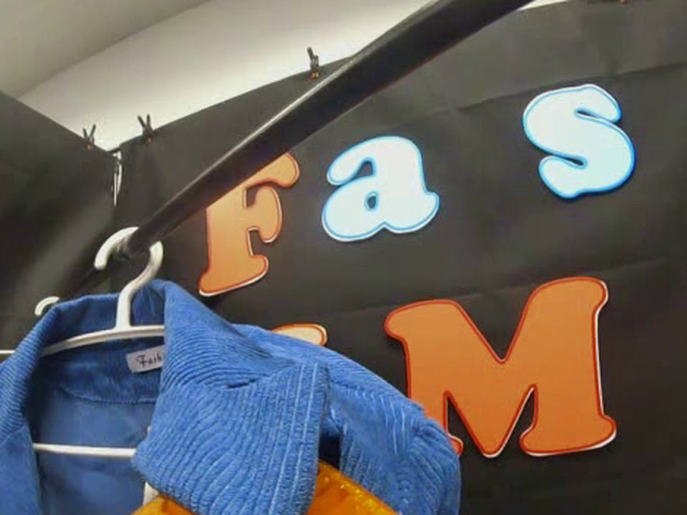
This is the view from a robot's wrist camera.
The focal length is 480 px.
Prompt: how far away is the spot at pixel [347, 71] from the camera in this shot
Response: 17.5 cm

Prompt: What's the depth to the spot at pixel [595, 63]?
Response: 79.6 cm

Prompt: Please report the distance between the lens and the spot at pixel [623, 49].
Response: 78.0 cm

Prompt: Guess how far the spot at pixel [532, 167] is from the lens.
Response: 77.3 cm

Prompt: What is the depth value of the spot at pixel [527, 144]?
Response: 79.3 cm

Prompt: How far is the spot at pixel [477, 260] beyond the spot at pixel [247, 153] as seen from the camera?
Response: 53.2 cm

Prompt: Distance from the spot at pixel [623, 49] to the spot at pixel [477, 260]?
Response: 63.1 cm

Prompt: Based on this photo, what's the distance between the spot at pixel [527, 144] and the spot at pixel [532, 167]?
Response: 5.7 cm

